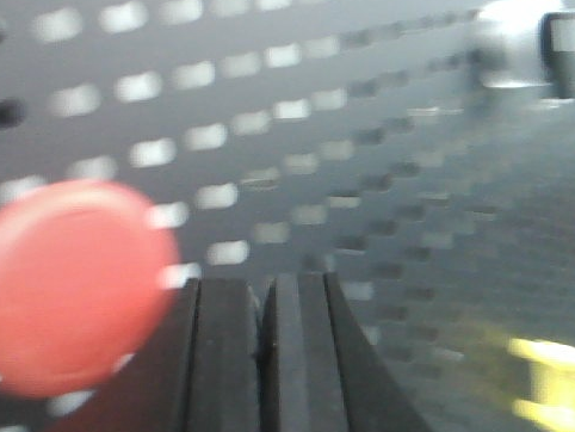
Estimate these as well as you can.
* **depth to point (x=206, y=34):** 15.1 centimeters
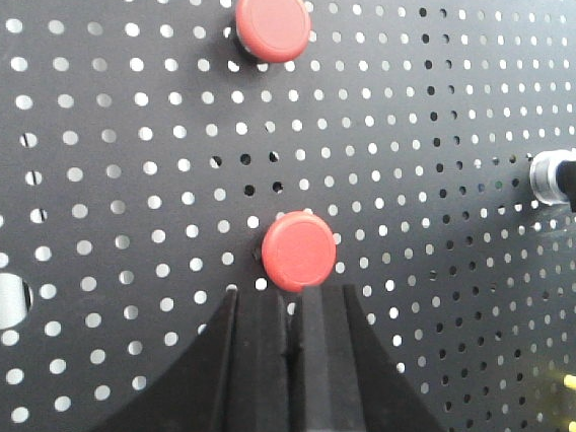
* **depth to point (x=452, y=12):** 30.6 centimeters
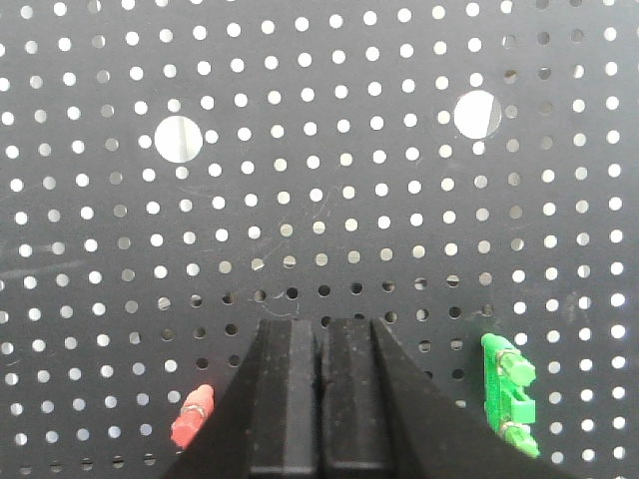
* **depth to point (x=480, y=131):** 23.9 centimeters
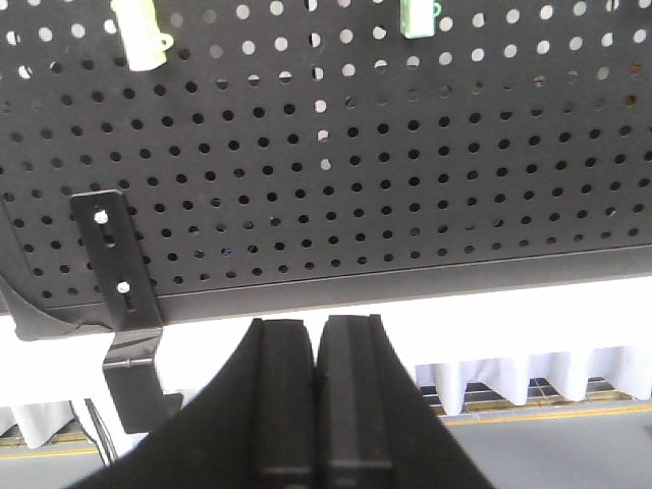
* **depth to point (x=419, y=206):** 28.8 centimeters
